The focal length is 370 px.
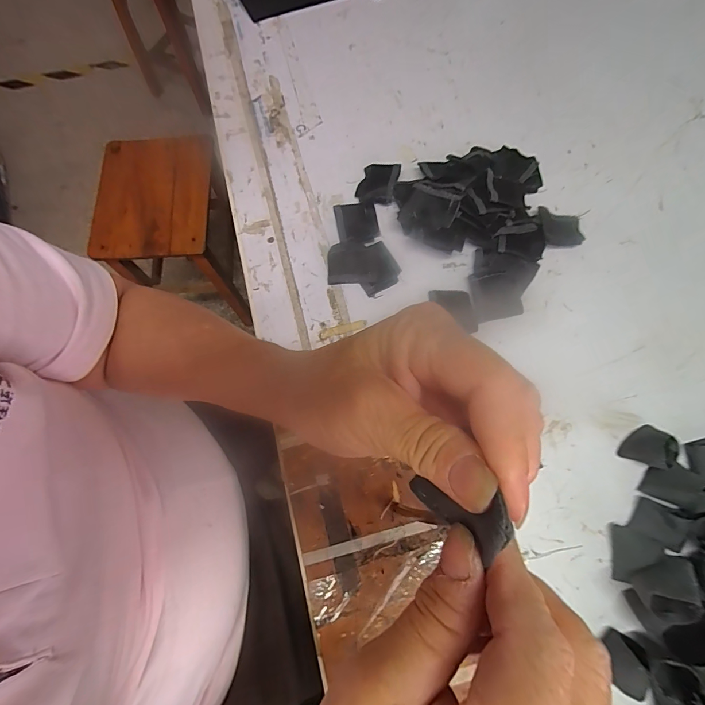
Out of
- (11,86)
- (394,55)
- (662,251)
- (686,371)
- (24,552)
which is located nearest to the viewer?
(24,552)

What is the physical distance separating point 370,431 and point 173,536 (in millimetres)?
232

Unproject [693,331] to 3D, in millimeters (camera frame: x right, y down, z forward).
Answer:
(354, -22, 380)

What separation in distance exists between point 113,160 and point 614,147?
101.6 cm

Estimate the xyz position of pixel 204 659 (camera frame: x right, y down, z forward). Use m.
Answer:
(-0.118, 0.244, 0.292)

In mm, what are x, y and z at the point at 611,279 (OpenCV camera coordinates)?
(282, -79, 399)

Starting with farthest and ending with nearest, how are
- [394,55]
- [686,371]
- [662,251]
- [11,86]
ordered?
[11,86]
[394,55]
[662,251]
[686,371]

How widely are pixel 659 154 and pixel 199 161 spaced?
82.7 cm

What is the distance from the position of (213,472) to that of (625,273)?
18.59 inches

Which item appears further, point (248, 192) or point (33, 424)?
point (248, 192)

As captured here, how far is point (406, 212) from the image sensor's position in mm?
390

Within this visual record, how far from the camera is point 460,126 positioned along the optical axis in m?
0.468

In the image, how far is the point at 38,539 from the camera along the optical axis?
0.552ft

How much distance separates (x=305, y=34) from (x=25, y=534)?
2.184 feet

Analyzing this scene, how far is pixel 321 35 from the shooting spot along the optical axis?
53.3 cm

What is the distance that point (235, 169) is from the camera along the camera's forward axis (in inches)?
17.93

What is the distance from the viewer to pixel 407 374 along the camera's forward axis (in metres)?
0.133

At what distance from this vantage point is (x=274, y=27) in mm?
540

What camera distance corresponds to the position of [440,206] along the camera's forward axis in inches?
15.36

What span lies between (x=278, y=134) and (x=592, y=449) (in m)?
0.508

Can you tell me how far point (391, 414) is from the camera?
12.3 centimetres

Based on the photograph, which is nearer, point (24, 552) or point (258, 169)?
point (24, 552)
